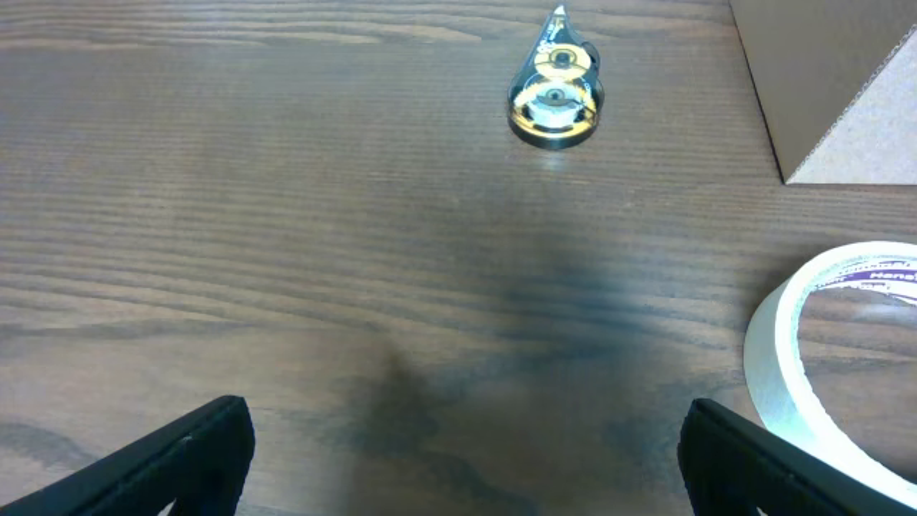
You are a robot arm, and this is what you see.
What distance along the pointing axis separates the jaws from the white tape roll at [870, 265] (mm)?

Looks like 79 millimeters.

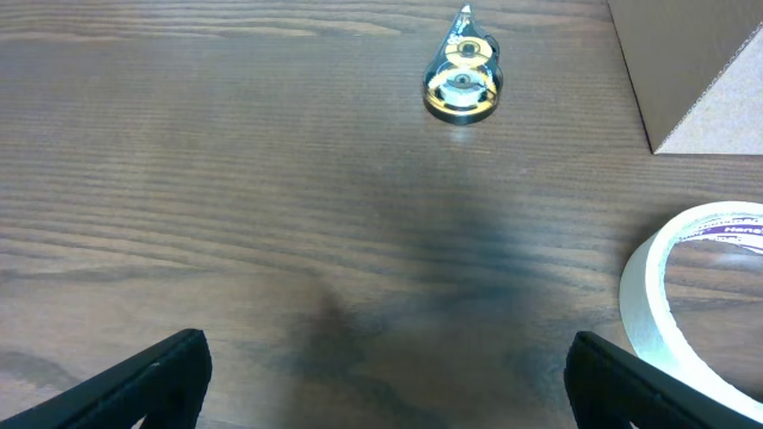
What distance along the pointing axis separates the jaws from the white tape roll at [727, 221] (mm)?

Looks like 78 millimeters.

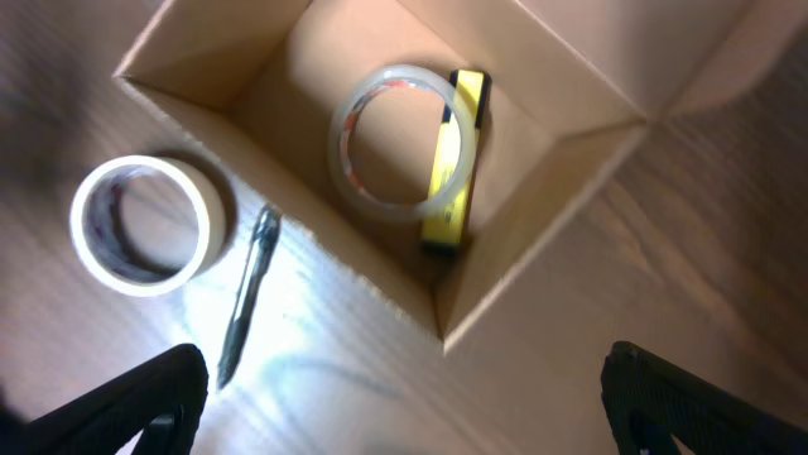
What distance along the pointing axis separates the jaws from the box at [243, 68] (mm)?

Looks like 196 millimeters.

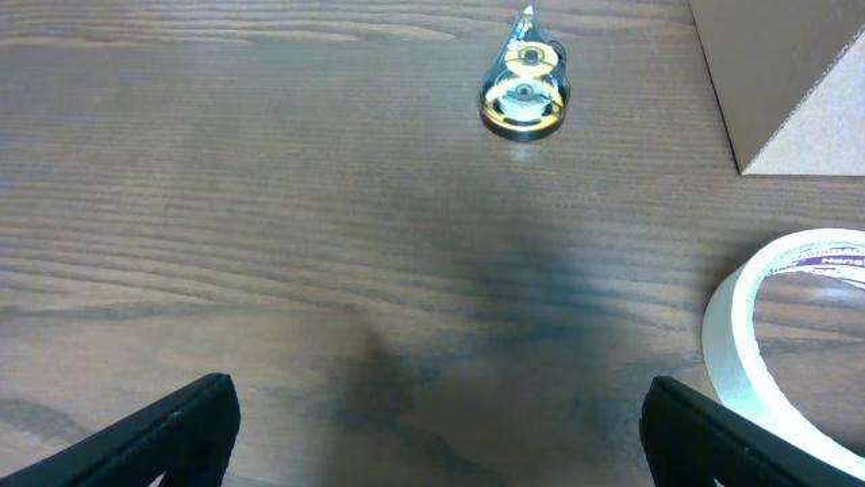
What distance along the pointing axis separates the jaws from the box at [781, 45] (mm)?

Looks like 119 millimeters.

